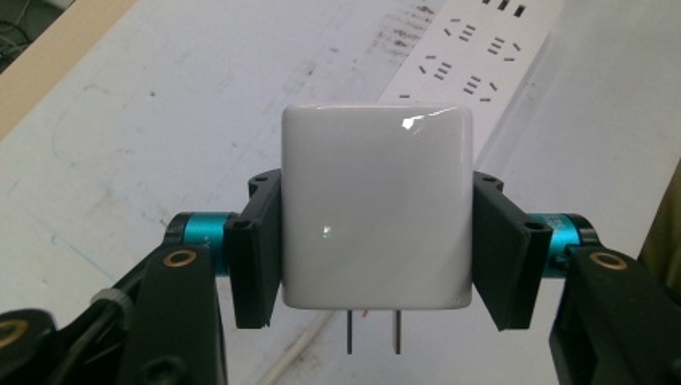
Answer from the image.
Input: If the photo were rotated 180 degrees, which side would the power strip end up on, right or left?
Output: Left.
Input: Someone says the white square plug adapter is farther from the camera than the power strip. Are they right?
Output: No.
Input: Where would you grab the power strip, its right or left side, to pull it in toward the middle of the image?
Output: Left.
